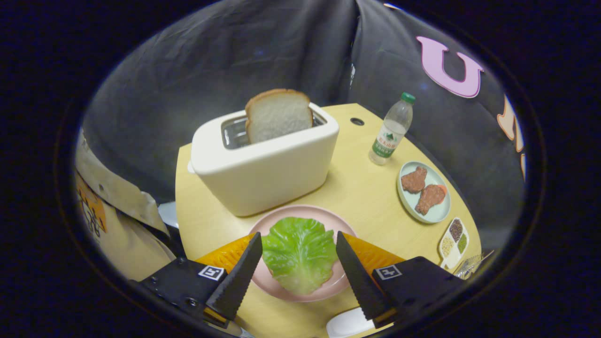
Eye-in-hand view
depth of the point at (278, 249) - 205 mm.
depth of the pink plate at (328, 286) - 192 mm.
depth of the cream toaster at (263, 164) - 179 mm.
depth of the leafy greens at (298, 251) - 206 mm.
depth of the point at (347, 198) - 323 mm.
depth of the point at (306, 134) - 190 mm.
